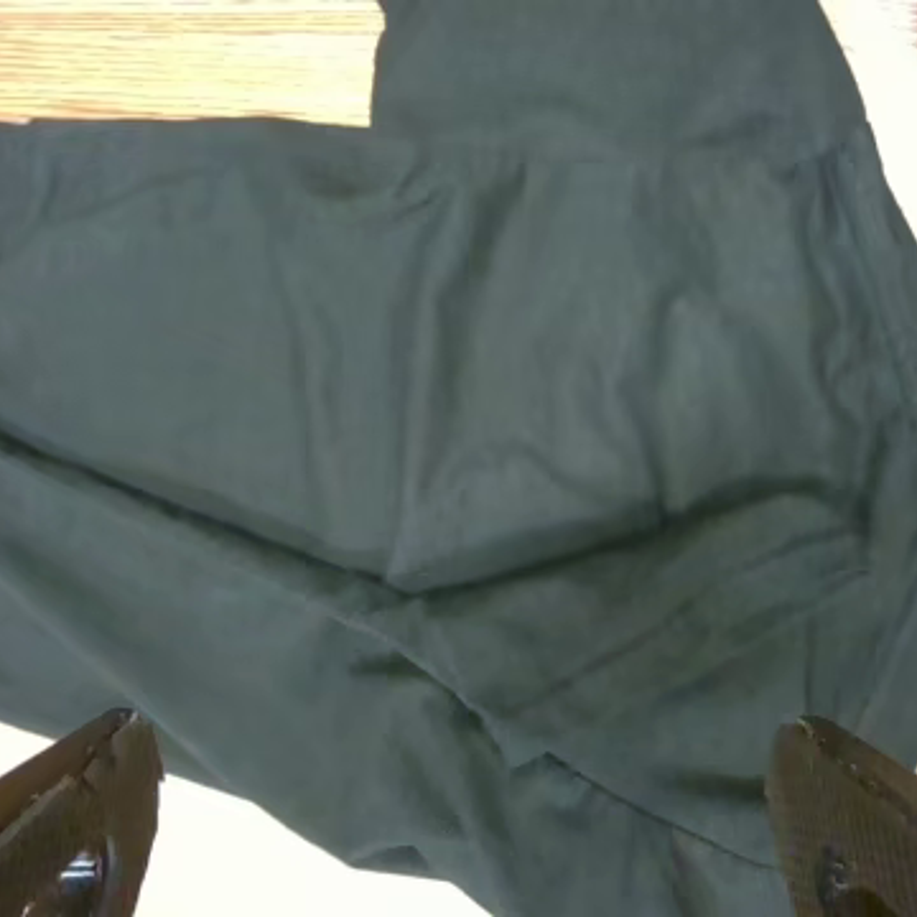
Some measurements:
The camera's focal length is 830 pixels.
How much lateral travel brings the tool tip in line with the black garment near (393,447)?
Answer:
0.031 m to the left
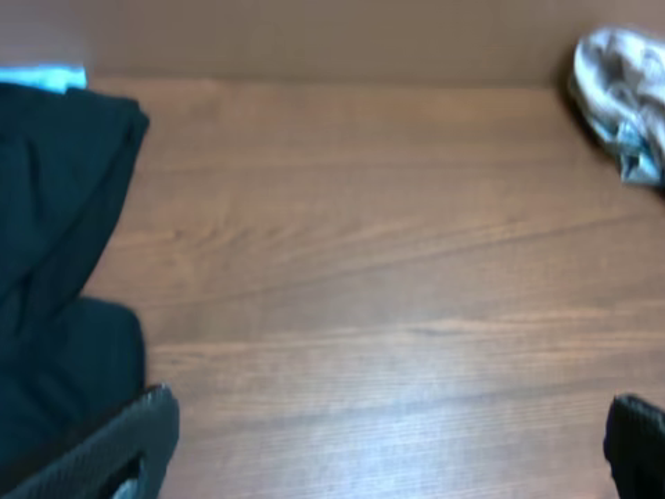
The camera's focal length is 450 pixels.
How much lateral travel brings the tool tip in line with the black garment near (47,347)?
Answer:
0.270 m to the left
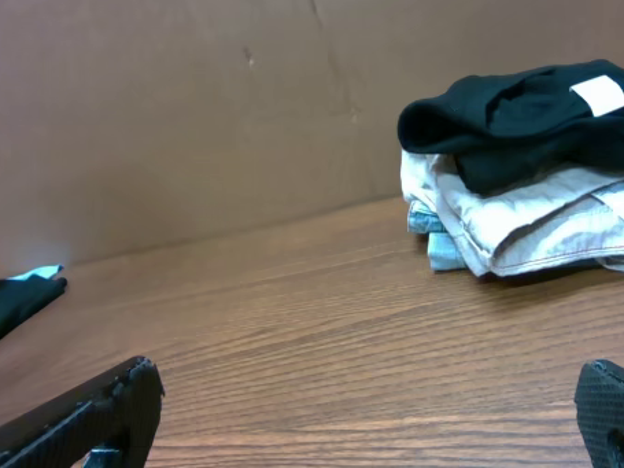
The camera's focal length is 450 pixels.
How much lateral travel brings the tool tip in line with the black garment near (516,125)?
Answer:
0.112 m to the right
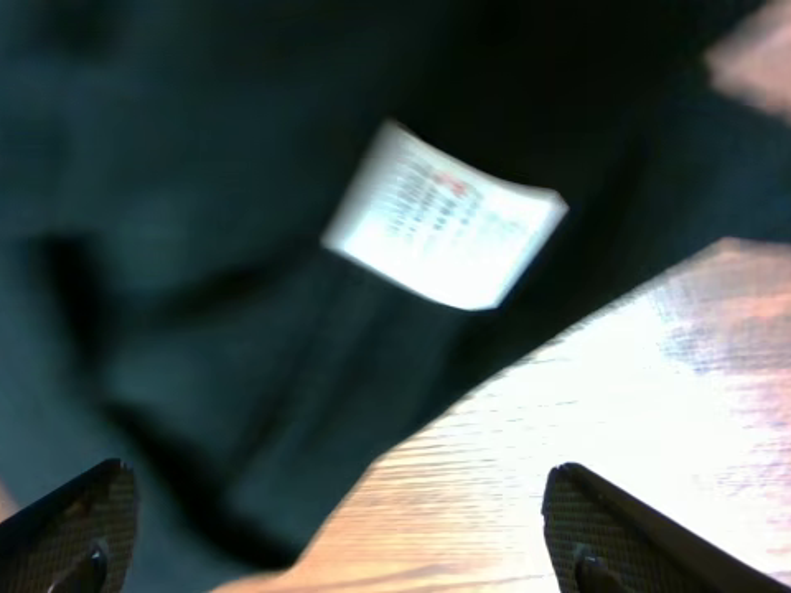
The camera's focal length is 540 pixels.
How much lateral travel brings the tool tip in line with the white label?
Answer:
0.030 m to the right
